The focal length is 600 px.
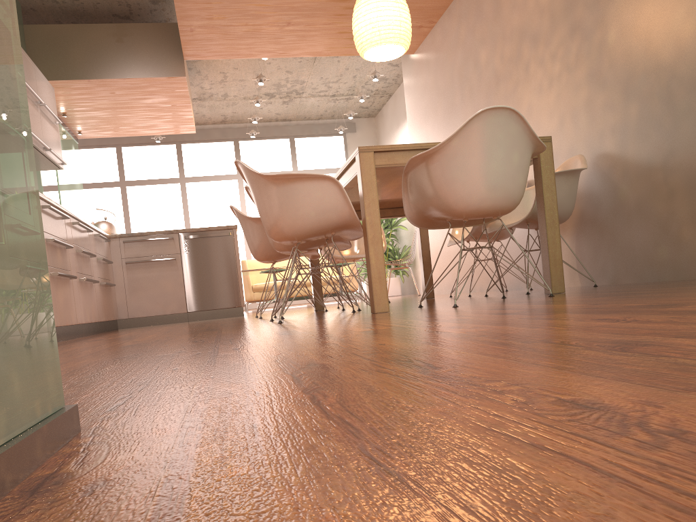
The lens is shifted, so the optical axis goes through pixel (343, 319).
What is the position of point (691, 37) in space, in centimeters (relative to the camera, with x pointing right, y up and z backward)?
(175, 142, -301)

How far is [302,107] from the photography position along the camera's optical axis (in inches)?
408

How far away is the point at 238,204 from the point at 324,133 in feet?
6.87

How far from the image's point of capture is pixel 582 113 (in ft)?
13.0

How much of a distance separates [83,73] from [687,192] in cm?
580

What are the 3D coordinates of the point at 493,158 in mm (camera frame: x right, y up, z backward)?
(675, 724, -2706)

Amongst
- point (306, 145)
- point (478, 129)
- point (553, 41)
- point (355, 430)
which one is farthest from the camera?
point (306, 145)

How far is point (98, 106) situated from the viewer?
7092 mm

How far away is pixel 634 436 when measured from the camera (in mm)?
371

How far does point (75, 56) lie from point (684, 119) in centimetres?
578

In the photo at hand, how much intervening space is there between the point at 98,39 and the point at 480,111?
17.2ft

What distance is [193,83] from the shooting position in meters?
8.76

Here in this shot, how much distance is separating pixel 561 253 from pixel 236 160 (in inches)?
68.4

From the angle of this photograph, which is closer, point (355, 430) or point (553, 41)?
point (355, 430)

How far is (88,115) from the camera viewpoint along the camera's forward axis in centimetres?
736

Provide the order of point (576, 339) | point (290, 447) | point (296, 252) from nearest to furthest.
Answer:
point (290, 447), point (576, 339), point (296, 252)

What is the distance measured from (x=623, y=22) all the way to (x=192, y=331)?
3022 millimetres

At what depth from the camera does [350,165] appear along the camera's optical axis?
3.16 m

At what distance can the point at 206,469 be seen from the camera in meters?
0.40

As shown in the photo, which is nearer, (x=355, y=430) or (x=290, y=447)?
(x=290, y=447)

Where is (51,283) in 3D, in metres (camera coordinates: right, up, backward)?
(-1.76, 0.22, -3.63)

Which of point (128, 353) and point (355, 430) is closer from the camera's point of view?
point (355, 430)

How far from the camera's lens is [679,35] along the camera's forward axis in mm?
3088
